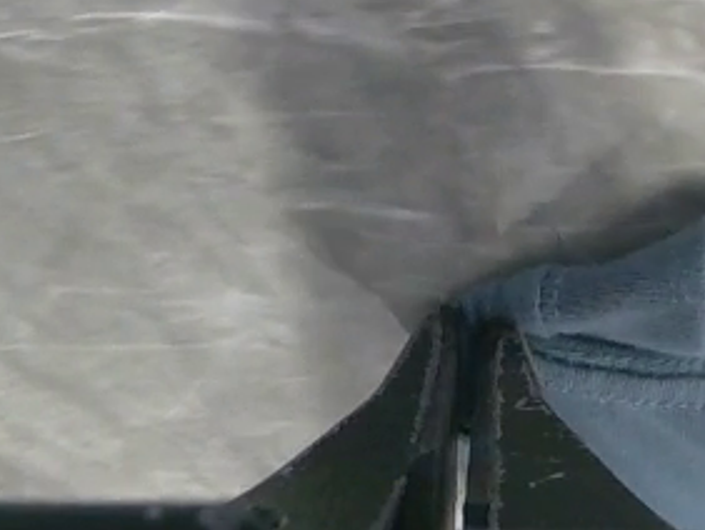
Depth to the surface at (326, 21), please.
12.2 centimeters
How far do you reckon the surface at (568, 143) is from the surface at (3, 333)?
8.5 centimeters
Give the depth of the surface at (256, 168) relative to the camera.
13.5 centimeters
How far is the surface at (568, 143) from me, looking through this camera?
13.3 centimeters
What's the range from the camera to the surface at (586, 328)?
14.8 centimeters
